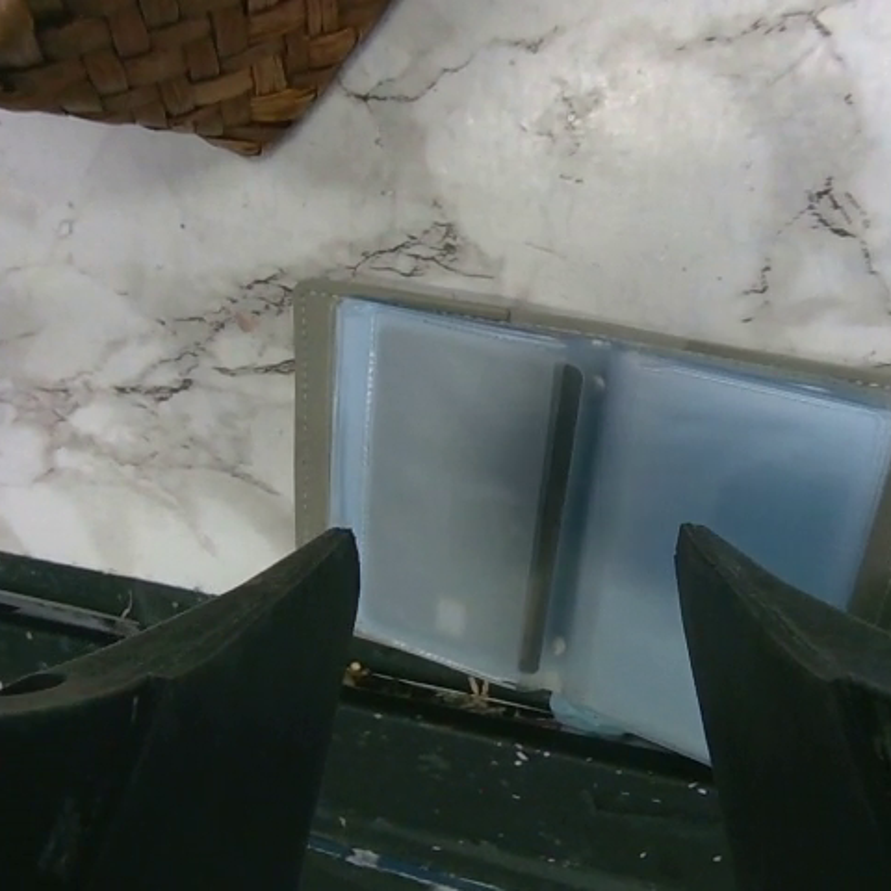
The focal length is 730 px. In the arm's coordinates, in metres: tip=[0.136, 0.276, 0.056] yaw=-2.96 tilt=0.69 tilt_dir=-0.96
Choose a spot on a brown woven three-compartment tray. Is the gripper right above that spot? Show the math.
Brown woven three-compartment tray: pixel (229, 73)
Spot straight below the gripper: (561, 499)
Error right in the image ≈ -0.062 m
Error up in the image ≈ 0.095 m
Image right, in the arm's axes = (cos(yaw), sin(yaw)) = (cos(-2.96), sin(-2.96)) = (-0.984, -0.181)
Image up, in the arm's axes = (-sin(yaw), cos(yaw)) = (0.181, -0.984)
Move = error right * image right + error up * image up = -0.062 * (-0.984, -0.181) + 0.095 * (0.181, -0.984) = (0.078, -0.082) m
Goal = tip + move = (0.136, 0.276) + (0.078, -0.082) = (0.214, 0.194) m
Distance to move = sqrt(0.078^2 + (-0.082)^2) = 0.113 m
Lined up (within 0.02 m)? 0.113 >= 0.02, so no
